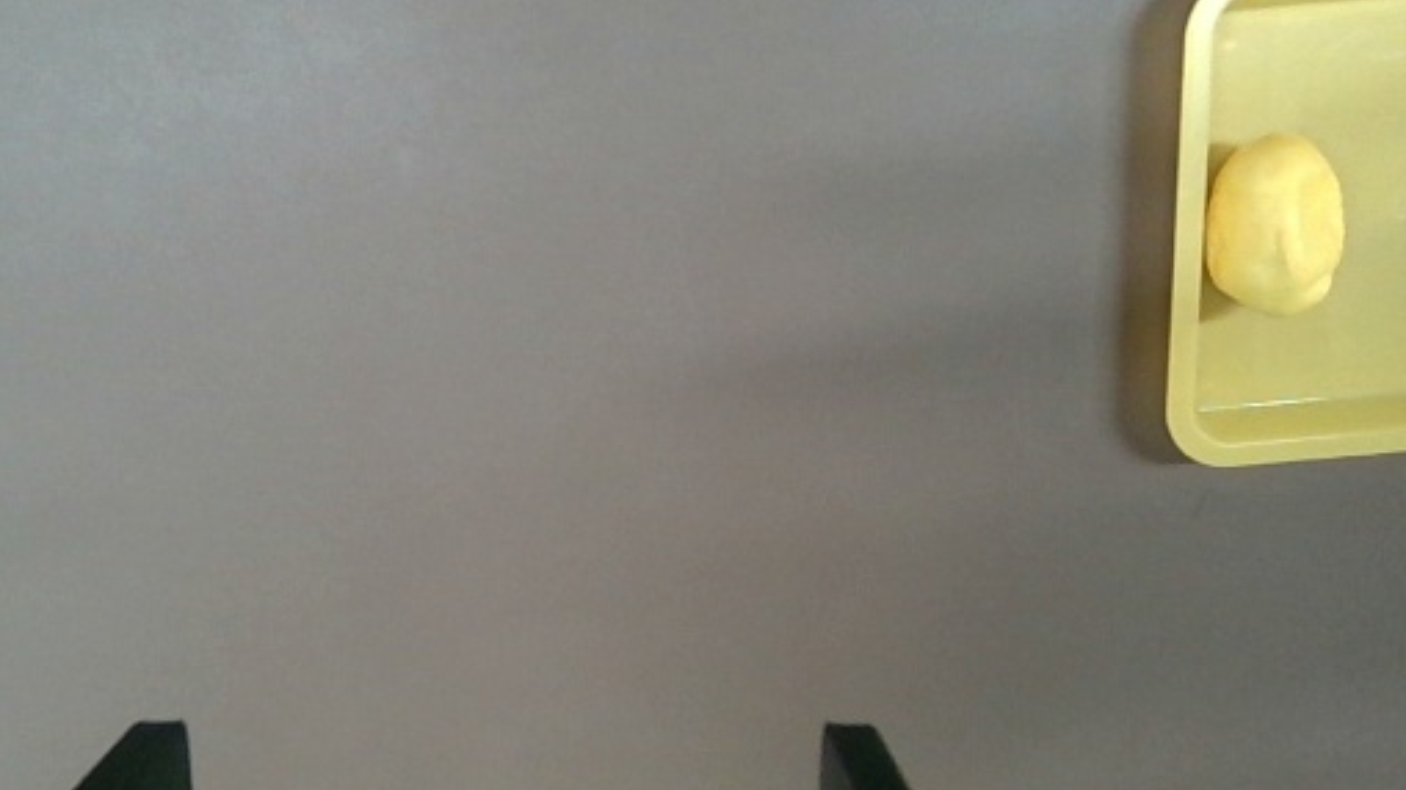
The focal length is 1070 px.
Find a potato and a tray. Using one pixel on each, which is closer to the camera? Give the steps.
Potato: at (1277, 219), depth ~ 52.3 cm
Tray: at (1313, 421), depth ~ 58.4 cm
Depths: 52.3 < 58.4
Closer: potato
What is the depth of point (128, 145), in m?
0.568
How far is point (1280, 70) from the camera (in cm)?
54.6
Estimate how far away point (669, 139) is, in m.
0.561
